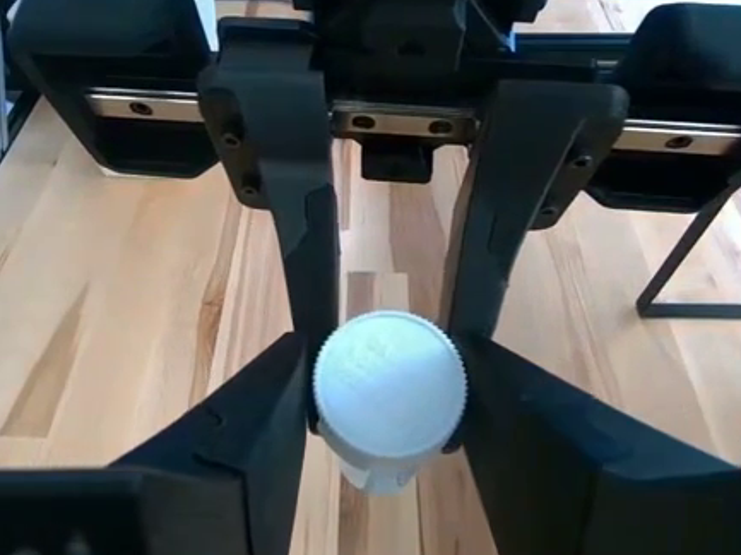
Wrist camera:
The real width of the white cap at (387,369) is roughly 2.9 centimetres.
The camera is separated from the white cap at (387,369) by 10.3 centimetres.
